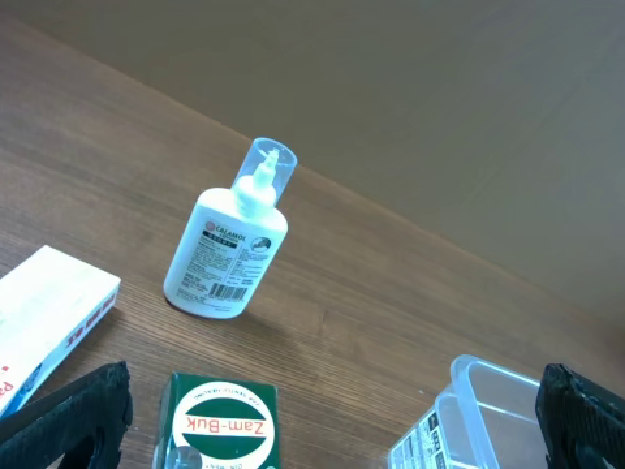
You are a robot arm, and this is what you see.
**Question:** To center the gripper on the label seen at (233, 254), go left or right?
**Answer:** Left

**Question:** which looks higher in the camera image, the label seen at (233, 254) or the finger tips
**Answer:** The label seen at (233, 254)

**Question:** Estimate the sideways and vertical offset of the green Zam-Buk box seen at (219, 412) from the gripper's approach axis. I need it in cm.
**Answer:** Left: 6.6 cm, then down: 12.0 cm

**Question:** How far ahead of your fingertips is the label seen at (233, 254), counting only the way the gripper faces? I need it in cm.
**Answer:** 17.6 cm

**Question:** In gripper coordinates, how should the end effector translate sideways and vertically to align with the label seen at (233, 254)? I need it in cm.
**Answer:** Left: 6.9 cm, then down: 6.3 cm

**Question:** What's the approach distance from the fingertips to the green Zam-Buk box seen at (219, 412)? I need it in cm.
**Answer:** 9.6 cm

